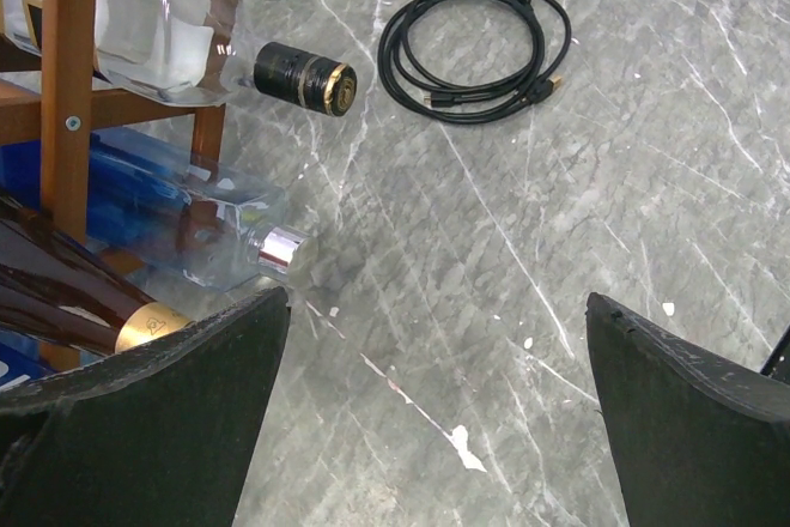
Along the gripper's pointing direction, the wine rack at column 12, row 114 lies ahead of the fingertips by 118 mm.
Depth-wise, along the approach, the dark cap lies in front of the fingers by 155 mm.
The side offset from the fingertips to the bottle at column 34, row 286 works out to 183 mm to the left.
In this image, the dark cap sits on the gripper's left.
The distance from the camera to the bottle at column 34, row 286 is 228 mm.
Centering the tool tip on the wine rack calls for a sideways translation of 206 mm to the left.
